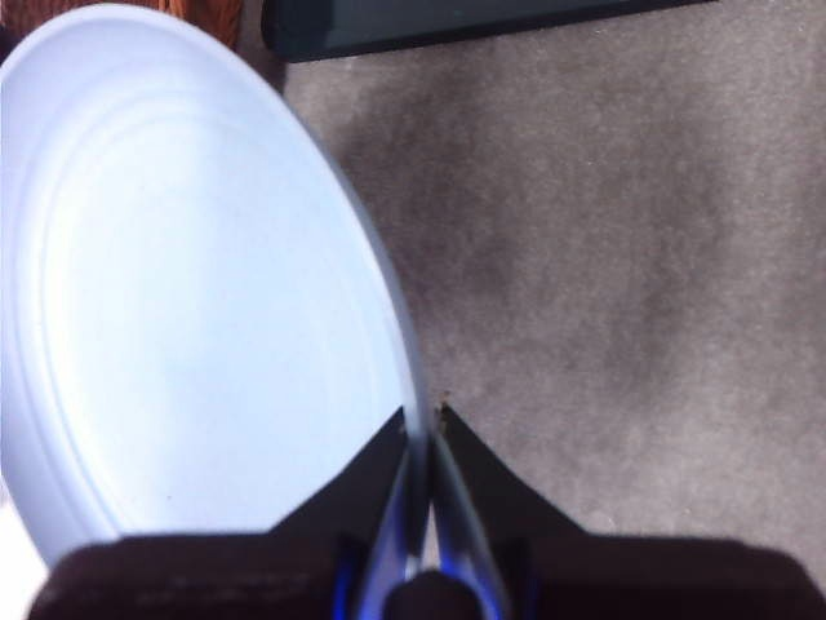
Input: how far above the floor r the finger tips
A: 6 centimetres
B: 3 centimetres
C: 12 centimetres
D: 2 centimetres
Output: C
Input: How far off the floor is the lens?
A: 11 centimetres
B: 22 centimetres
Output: B
